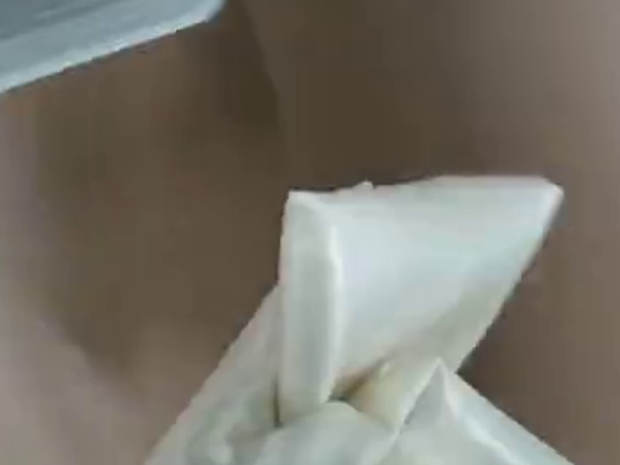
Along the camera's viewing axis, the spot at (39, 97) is 37.8 cm out.
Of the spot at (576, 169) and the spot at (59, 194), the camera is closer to the spot at (59, 194).
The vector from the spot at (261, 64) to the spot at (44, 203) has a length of 14.9 cm.
